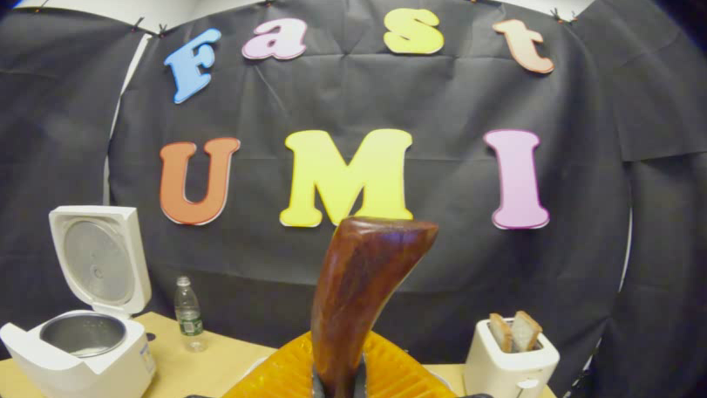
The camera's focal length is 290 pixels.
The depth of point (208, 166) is 78 cm.
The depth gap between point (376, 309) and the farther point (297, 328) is 63 cm.
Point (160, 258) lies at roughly 73 cm from the camera.
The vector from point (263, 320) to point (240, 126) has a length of 67 cm.
